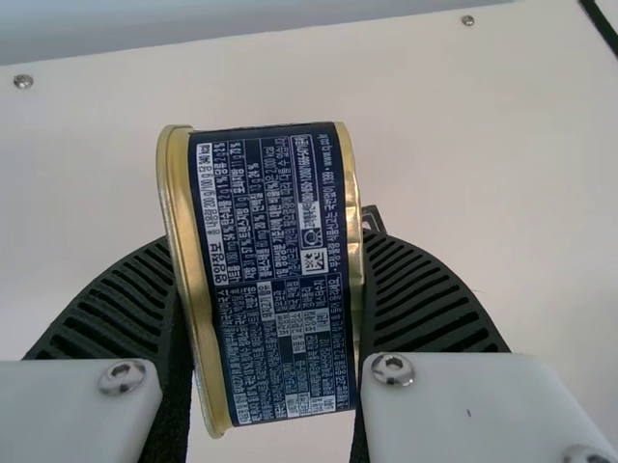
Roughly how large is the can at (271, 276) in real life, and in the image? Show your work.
True size: about 8.0 cm
Opposite edges: (248, 127), (294, 417)
Size in the image = sqrt((294 - 248)^2 + (417 - 127)^2) = 294 px
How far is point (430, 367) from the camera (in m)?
0.067
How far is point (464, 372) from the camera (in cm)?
6.6
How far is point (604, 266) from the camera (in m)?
0.336
